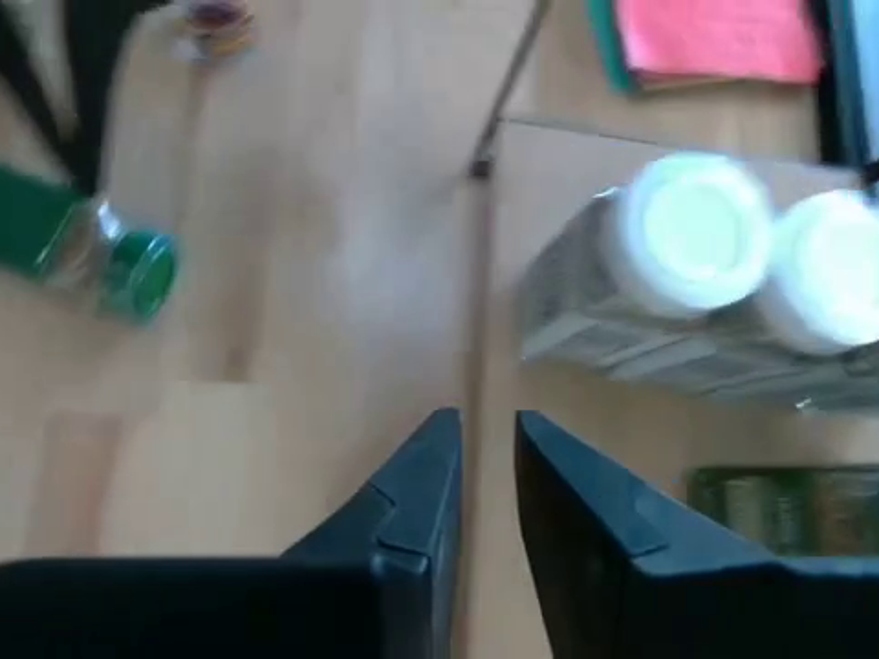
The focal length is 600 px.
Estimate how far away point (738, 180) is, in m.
0.167
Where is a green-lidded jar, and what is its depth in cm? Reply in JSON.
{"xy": [10, 218], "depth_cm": 22.2}
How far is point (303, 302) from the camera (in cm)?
29.5
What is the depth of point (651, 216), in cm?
16.0
